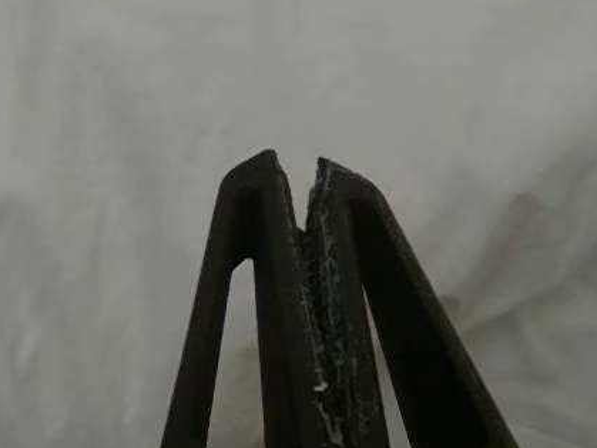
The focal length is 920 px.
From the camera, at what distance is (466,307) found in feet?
1.051

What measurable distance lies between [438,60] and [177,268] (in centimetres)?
10.8

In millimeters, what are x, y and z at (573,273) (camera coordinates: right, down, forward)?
(96, 17, 331)

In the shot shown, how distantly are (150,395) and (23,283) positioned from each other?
55mm

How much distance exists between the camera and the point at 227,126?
0.293 meters

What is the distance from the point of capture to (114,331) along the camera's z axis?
29.1cm

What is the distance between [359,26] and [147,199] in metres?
0.090

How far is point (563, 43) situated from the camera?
0.306 m

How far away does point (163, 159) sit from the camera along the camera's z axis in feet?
0.955

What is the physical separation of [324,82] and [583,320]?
0.146 meters

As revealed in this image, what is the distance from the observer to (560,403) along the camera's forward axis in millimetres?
381

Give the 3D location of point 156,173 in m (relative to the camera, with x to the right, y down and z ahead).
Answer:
(-0.046, -0.016, 0.290)

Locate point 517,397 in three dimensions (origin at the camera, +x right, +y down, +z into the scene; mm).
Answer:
(88, 70, 379)

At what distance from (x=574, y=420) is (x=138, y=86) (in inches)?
8.90

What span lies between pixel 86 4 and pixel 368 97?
99 mm

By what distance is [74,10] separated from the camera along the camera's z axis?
0.993ft

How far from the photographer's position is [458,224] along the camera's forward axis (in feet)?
0.969

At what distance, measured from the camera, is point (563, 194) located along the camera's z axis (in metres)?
0.307
